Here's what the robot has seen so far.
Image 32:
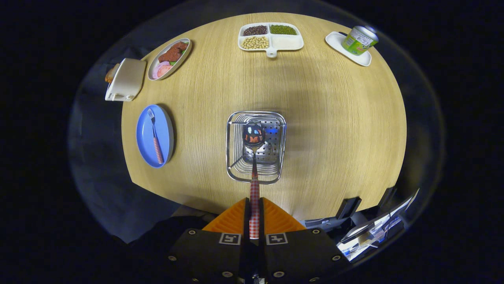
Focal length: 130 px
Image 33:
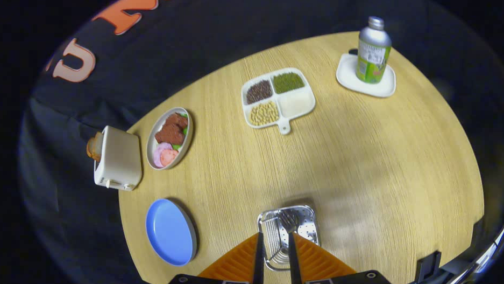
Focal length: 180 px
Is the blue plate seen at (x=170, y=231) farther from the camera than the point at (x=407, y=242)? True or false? True.
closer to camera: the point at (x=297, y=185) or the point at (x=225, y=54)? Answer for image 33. point at (x=297, y=185)
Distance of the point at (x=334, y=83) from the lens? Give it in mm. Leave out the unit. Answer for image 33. 337
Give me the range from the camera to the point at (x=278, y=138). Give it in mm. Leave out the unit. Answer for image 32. 242
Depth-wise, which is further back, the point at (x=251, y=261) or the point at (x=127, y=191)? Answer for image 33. point at (x=127, y=191)
